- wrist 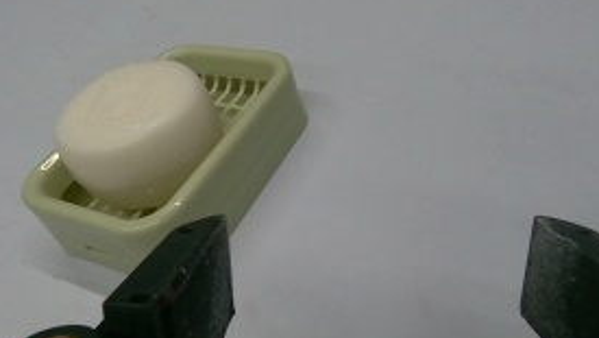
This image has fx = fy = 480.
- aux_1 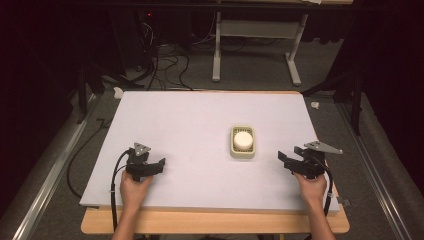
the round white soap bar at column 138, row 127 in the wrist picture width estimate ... 63 mm
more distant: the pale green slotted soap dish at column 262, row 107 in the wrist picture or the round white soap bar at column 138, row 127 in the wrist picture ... The pale green slotted soap dish
